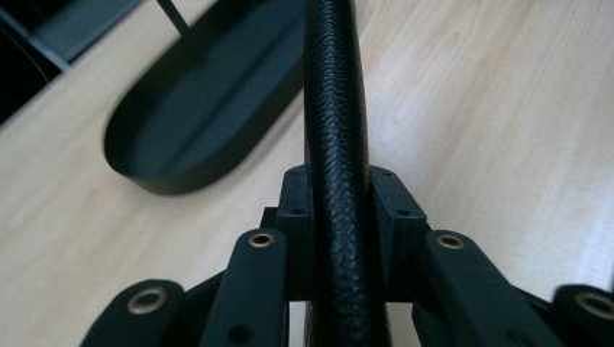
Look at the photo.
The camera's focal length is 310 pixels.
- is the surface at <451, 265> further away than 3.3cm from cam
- Yes
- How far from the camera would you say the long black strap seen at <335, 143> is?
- Depth: 9.7cm.
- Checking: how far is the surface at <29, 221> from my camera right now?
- 29.5cm.
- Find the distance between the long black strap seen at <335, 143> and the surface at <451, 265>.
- Somewhere around 4.8cm.
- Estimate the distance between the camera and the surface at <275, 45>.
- Looks like 32.1cm.
